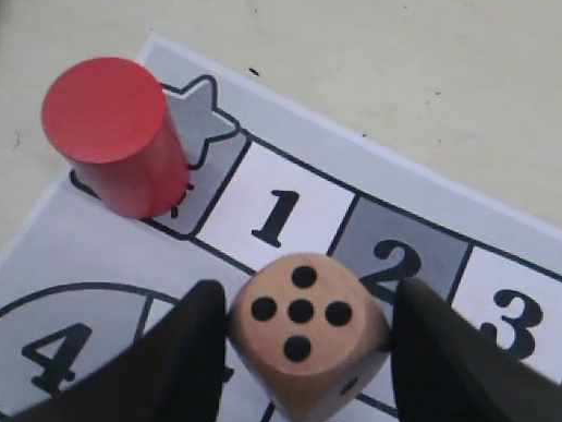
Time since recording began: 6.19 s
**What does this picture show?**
A gripper's dark fingers are at a die with black dots, above a white board with numbered spaces where a red cylindrical piece stands.

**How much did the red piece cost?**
The photo can't tell me what it cost.

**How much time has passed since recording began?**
6.19 seconds have passed since recording began.

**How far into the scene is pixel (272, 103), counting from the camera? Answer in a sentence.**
Relative to the camera, pixel (272, 103) sits at a depth of 216 millimetres.

